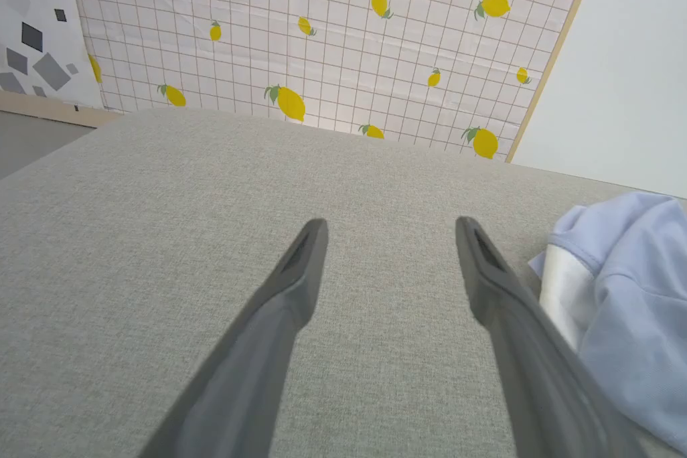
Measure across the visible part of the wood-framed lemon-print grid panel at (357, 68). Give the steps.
True size ≈ 124.3 cm
Edges: (101, 68), (549, 68)
Size in pixels = 549 - 101 = 448 px
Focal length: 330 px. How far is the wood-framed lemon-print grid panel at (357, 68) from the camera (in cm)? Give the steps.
Depth = focal length · true size / size in pixels = 330 · 124.3 / 448 = 91.6 cm
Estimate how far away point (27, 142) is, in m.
0.892
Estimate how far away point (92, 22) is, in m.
0.826
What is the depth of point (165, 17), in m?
0.819
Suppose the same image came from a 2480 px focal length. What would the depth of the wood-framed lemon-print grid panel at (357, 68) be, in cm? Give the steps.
Depth = focal length · true size / size in pixels = 2480 · 124.3 / 448 = 688.1 cm
